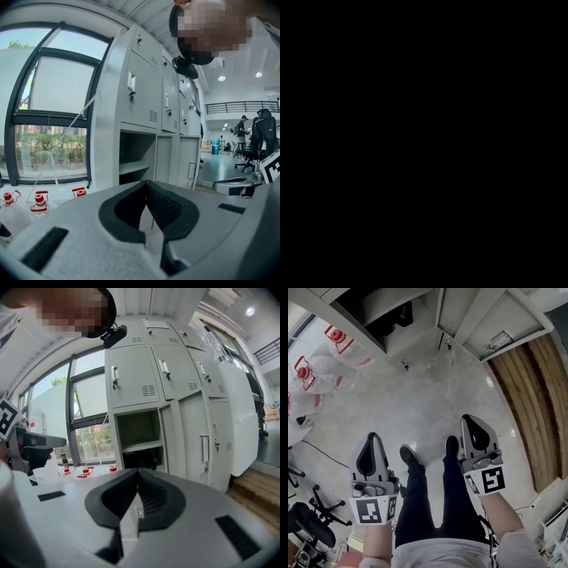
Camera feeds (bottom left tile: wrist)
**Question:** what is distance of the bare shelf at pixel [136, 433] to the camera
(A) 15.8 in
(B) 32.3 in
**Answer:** (B)

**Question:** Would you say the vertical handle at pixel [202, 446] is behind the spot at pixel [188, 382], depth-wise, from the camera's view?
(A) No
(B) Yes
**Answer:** (A)

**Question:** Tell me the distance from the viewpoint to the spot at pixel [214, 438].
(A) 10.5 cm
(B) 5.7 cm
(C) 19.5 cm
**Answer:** (C)

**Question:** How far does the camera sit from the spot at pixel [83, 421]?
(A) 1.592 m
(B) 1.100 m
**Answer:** (B)

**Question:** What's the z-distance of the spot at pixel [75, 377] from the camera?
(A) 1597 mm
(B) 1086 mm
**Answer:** (B)

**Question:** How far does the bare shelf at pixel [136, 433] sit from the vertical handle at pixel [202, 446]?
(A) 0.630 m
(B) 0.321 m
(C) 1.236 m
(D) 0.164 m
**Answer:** (A)

